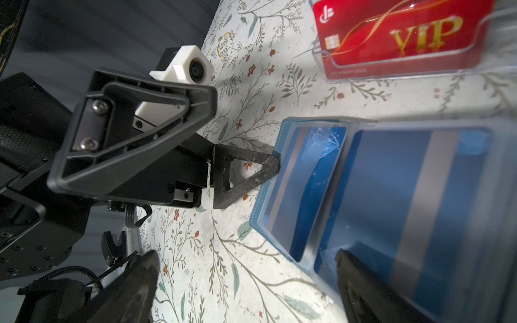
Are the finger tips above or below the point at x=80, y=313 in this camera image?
above
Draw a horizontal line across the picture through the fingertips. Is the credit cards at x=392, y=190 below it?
no
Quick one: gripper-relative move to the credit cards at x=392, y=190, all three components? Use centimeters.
6.9 cm to the right; 3.6 cm up; 0.8 cm forward
